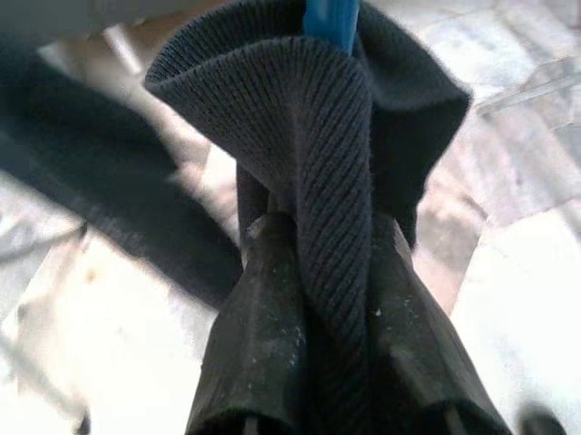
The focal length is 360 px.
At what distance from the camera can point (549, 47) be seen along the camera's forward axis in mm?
944

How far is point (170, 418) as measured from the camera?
66.2 centimetres

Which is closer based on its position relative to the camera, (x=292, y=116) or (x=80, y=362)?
(x=292, y=116)

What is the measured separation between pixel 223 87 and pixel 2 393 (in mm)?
926

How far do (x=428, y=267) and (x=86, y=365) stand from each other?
0.72m

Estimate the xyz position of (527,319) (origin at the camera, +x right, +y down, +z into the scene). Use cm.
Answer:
(43.5, 18.9, 67.2)

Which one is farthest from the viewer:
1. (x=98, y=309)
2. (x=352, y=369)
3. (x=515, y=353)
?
(x=98, y=309)

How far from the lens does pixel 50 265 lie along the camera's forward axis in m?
0.82

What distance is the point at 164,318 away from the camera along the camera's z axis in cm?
74.3

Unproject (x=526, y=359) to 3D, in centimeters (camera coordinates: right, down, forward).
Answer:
(41.3, 25.2, 64.4)

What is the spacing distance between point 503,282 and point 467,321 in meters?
0.11

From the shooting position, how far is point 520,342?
656 millimetres

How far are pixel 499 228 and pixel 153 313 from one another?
73.9 centimetres

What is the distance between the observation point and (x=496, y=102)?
89.1 centimetres

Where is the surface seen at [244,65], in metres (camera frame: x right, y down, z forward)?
(-0.009, -0.027, 0.064)

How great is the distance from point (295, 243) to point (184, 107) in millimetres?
37

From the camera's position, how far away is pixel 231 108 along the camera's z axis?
7.2cm

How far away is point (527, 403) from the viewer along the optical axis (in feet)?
2.02

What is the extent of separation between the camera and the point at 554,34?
0.96 m

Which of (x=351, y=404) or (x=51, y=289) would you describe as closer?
(x=351, y=404)

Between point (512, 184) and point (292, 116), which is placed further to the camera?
point (512, 184)

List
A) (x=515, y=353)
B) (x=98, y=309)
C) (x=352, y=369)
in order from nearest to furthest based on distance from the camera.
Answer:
(x=352, y=369)
(x=515, y=353)
(x=98, y=309)

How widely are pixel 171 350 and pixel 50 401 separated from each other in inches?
9.65
